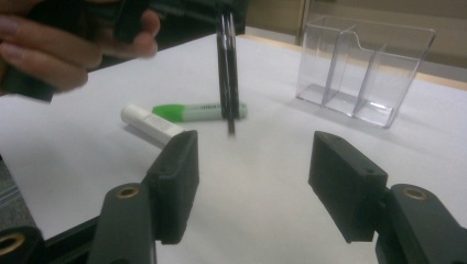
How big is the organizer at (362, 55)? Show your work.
True size ≈ 12.4 cm
Edge pixels: (301, 63), (412, 79)
Apparent size = √((412 - 301)² + (79 - 63)²) = 112 px
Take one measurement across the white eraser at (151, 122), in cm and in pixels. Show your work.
True size ≈ 2.2 cm
Edge pixels: (146, 133), (155, 115)
Apparent size = √((155 - 146)² + (133 - 115)²) = 20 px
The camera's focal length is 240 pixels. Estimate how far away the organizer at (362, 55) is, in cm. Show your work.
Depth = focal length · true size / apparent size = 240 · 12.4 / 112 = 26.6 cm
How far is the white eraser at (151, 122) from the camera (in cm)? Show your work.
Depth = focal length · true size / apparent size = 240 · 2.2 / 20 = 26.4 cm
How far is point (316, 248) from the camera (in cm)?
17.4
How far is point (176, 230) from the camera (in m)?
0.071
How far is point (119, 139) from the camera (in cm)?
27.8
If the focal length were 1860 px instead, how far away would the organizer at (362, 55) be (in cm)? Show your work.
Depth = focal length · true size / apparent size = 1860 · 12.4 / 112 = 205.9 cm
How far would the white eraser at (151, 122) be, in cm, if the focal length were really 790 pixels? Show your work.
Depth = focal length · true size / apparent size = 790 · 2.2 / 20 = 86.9 cm
